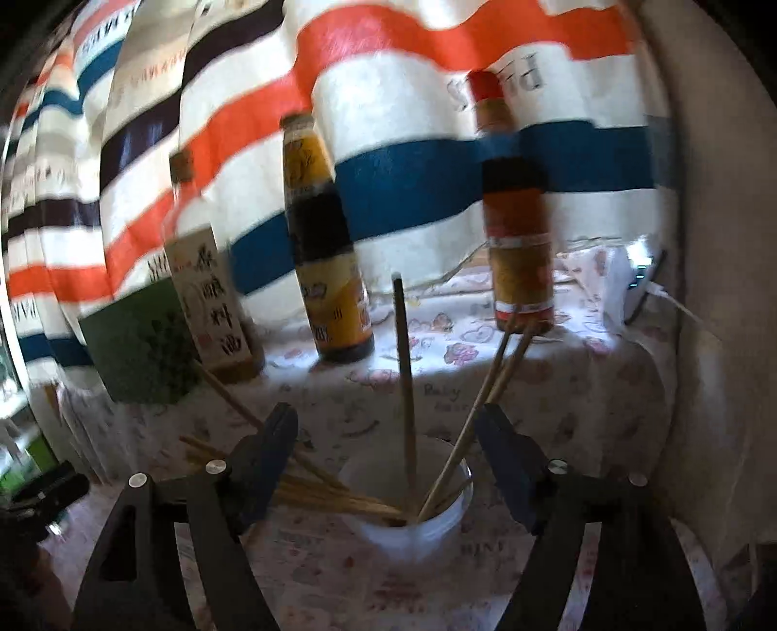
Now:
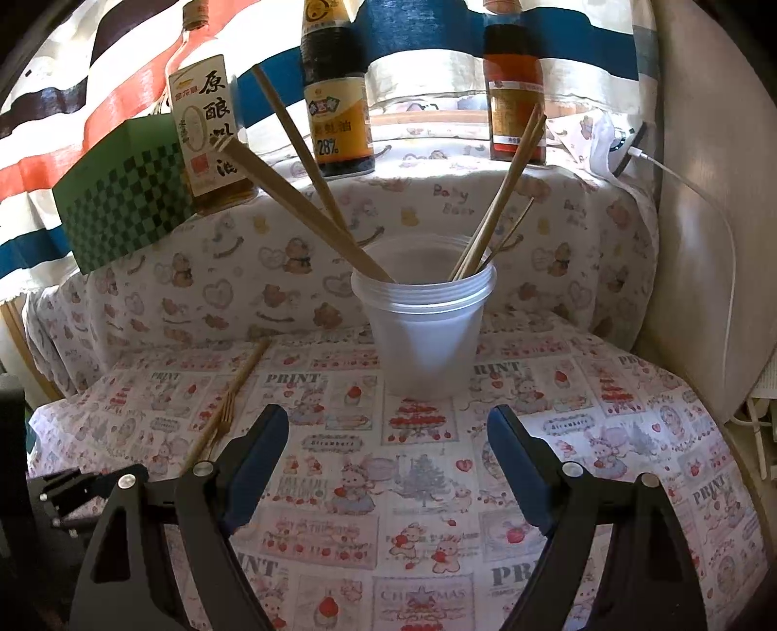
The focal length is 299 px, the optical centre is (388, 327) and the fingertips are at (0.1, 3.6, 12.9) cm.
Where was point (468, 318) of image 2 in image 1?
[441, 537]
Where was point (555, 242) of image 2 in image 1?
[559, 416]
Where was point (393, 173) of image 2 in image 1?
[389, 361]
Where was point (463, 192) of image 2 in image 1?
[454, 389]
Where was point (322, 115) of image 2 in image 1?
[312, 300]
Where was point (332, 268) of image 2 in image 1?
[332, 452]
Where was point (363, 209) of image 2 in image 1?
[357, 407]
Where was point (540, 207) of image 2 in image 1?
[542, 387]
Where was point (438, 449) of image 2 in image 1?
[411, 621]
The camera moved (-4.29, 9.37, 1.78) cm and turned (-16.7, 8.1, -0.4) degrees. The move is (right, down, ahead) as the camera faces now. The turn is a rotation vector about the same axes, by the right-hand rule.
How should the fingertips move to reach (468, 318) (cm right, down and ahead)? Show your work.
Same point in image 1: (441, 537)
Lens distortion: too large to triangulate
Depth: about 17.8 cm
Right of the camera: about 4.9 cm
Down from the camera: about -0.6 cm
Offset = (right, down, depth) - fingertips = (4.9, -0.6, 17.8) - (0.1, 3.6, 12.9) = (4.8, -4.2, 4.9) cm
If I closed now, would that point be between the fingertips? no
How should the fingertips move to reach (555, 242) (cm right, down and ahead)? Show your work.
Same point in image 1: (559, 416)
Lens distortion: too large to triangulate
Depth: about 25.5 cm
Right of the camera: about 16.6 cm
Down from the camera: about -8.4 cm
Offset = (right, down, depth) - fingertips = (16.6, -8.4, 25.5) - (0.1, 3.6, 12.9) = (16.5, -12.0, 12.6) cm
If I closed now, would that point be between the fingertips? no
